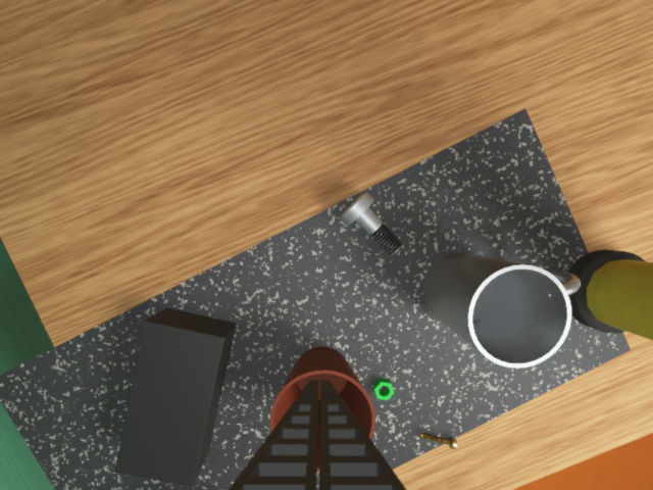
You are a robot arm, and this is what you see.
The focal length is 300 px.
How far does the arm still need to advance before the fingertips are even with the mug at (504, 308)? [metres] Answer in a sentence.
In the gripper's forward direction, the gap from the tips to the mug at (504, 308) measures 0.174m.
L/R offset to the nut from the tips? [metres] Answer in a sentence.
The lateral offset of the nut from the gripper fingertips is 0.070m right.
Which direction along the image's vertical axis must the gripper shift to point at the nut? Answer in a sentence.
To aim directly at the nut, the end effector must shift, in its own camera frame, down.
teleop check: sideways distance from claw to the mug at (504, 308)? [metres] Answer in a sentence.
In the left-right direction, the mug at (504, 308) is displaced from the claw by 0.190m right.
